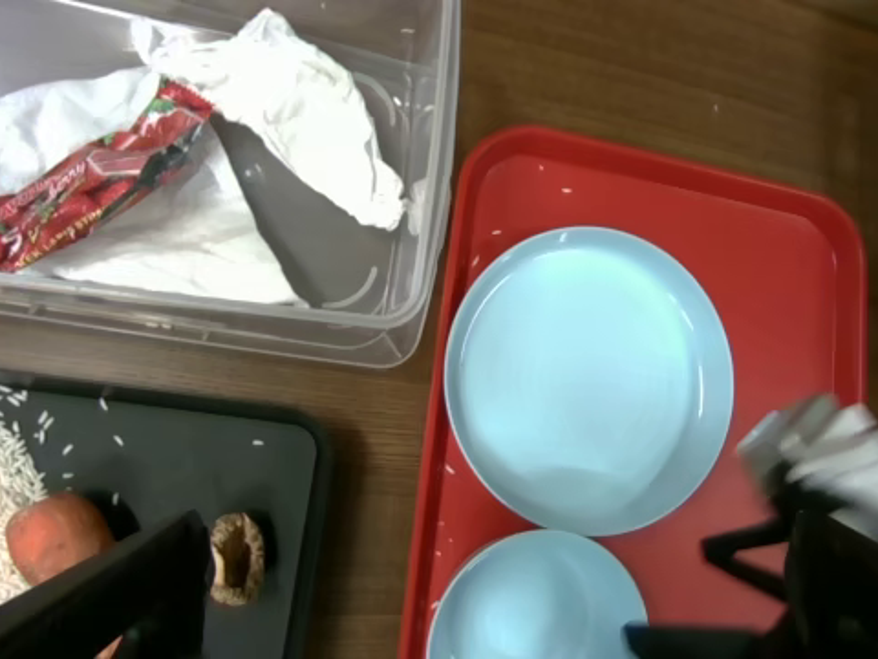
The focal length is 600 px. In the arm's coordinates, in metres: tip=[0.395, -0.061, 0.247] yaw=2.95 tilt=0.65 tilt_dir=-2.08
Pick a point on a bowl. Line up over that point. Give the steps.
Bowl: at (542, 601)
Spot straight below the gripper: (396, 458)
Gap right in the image ~ 0.086 m
Gap up in the image ~ -0.081 m
Image right, in the arm's axes = (cos(yaw), sin(yaw)) = (cos(2.95), sin(2.95)) = (-0.982, 0.190)
Image up, in the arm's axes = (-sin(yaw), cos(yaw)) = (-0.190, -0.982)
Move = gap right * image right + gap up * image up = 0.086 * (-0.982, 0.190) + (-0.081) * (-0.190, -0.982) = (-0.069, 0.096) m
Goal = tip + move = (0.395, -0.061) + (-0.069, 0.096) = (0.326, 0.035) m
Length of the move = sqrt((-0.069)**2 + 0.096**2) = 0.118 m
Lined up before moving (within 0.02 m)? 0.118 >= 0.02, so no
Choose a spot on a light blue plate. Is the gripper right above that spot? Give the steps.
Light blue plate: at (589, 378)
Spot straight below the gripper: (396, 458)
Gap right in the image ~ 0.118 m
Gap up in the image ~ 0.049 m
Image right, in the arm's axes = (cos(yaw), sin(yaw)) = (cos(2.95), sin(2.95)) = (-0.982, 0.190)
Image up, in the arm's axes = (-sin(yaw), cos(yaw)) = (-0.190, -0.982)
Move = gap right * image right + gap up * image up = 0.118 * (-0.982, 0.190) + 0.049 * (-0.190, -0.982) = (-0.125, -0.026) m
Goal = tip + move = (0.395, -0.061) + (-0.125, -0.026) = (0.270, -0.087) m
Length of the move = sqrt((-0.125)**2 + (-0.026)**2) = 0.128 m
Lined up (within 0.02 m)? 0.128 >= 0.02, so no
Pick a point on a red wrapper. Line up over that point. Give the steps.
Red wrapper: at (21, 226)
Spot straight below the gripper: (396, 458)
Gap right in the image ~ -0.181 m
Gap up in the image ~ 0.109 m
Image right, in the arm's axes = (cos(yaw), sin(yaw)) = (cos(2.95), sin(2.95)) = (-0.982, 0.190)
Image up, in the arm's axes = (-sin(yaw), cos(yaw)) = (-0.190, -0.982)
Move = gap right * image right + gap up * image up = -0.181 * (-0.982, 0.190) + 0.109 * (-0.190, -0.982) = (0.157, -0.141) m
Goal = tip + move = (0.395, -0.061) + (0.157, -0.141) = (0.552, -0.202) m
Length of the move = sqrt(0.157**2 + (-0.141)**2) = 0.211 m
Lined up before moving (within 0.02 m)? 0.211 >= 0.02, so no
